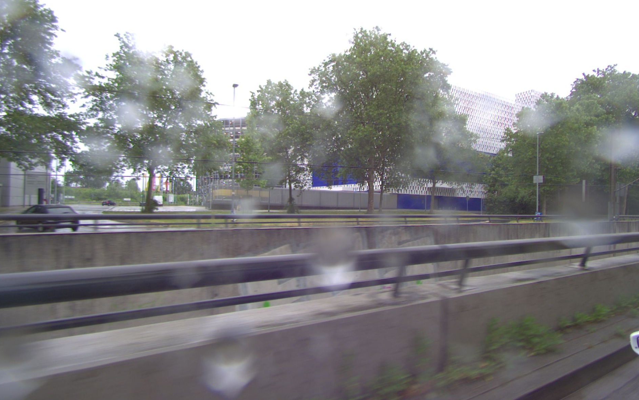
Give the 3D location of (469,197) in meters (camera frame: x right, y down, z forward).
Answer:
(34.91, -0.65, 77.46)

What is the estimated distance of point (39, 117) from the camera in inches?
1183

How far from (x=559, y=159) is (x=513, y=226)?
33.6 meters

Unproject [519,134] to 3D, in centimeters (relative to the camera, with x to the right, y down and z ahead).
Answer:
(2633, -834, 4404)

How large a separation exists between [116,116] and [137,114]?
7853 millimetres

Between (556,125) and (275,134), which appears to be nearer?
(275,134)

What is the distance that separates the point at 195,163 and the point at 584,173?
2014 inches

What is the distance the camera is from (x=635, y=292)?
474cm

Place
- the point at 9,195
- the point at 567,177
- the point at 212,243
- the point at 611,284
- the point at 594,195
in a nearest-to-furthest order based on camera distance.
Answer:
1. the point at 611,284
2. the point at 212,243
3. the point at 9,195
4. the point at 567,177
5. the point at 594,195

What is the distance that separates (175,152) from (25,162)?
15.7m

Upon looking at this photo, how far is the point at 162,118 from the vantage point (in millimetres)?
34168

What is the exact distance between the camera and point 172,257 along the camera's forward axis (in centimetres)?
887

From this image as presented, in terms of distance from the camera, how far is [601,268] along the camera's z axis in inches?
166

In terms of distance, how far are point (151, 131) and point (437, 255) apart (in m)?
29.5

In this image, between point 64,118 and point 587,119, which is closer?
point 64,118

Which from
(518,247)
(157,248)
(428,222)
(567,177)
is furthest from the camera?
(567,177)

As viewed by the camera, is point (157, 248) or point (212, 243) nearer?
point (157, 248)

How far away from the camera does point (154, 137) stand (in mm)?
34619

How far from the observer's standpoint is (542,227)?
18535 millimetres

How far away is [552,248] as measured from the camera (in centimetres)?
1910

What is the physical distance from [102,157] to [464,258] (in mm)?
29676

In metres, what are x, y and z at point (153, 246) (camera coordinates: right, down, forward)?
(-4.28, 1.15, 8.68)

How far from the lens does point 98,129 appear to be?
31.4m
